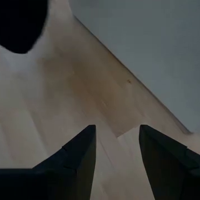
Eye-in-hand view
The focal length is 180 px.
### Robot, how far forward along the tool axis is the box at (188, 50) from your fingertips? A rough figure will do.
8cm

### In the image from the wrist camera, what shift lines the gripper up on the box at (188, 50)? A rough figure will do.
7cm right / 4cm up

